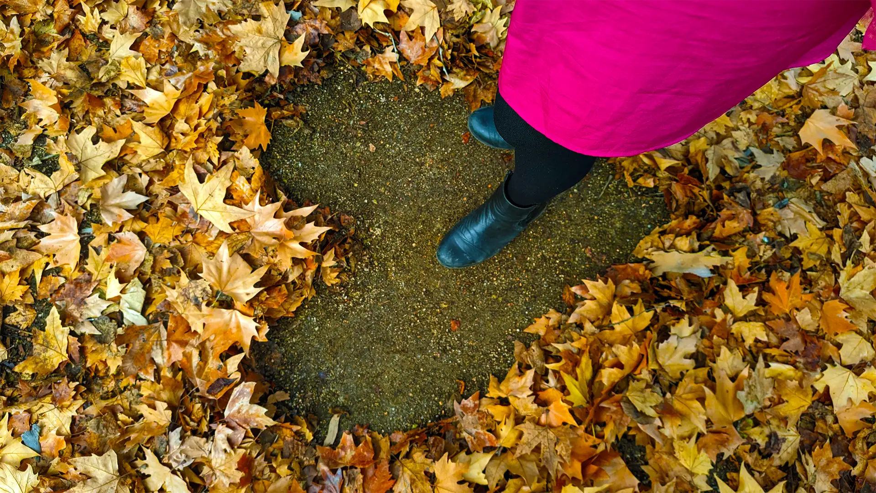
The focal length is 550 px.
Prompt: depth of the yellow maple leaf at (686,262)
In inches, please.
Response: 46.1

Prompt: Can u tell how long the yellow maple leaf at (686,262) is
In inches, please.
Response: 7.0

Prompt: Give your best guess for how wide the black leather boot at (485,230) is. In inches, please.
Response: 3.9

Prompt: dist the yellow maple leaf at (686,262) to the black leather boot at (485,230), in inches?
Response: 17.3

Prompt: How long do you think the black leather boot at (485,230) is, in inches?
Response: 9.9

